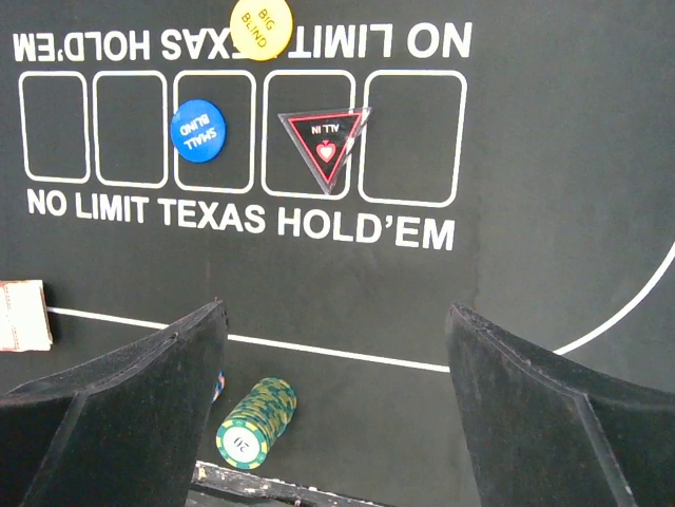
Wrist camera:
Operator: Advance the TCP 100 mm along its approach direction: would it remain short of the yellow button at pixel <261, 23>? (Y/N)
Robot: Y
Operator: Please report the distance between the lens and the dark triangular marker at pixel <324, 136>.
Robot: Its depth is about 309 mm.
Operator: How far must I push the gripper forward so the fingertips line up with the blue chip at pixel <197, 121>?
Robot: Approximately 217 mm.
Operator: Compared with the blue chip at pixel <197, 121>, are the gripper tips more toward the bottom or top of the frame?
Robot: The gripper tips are closer to the bottom edge than the blue chip at pixel <197, 121>.
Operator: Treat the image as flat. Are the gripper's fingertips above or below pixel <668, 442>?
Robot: The gripper's fingertips appear above pixel <668, 442> in the image.
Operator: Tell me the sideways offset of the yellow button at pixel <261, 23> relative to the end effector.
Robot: 57 mm to the left, more or less.
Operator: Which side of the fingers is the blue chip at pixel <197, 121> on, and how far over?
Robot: Roughly 112 mm to the left.
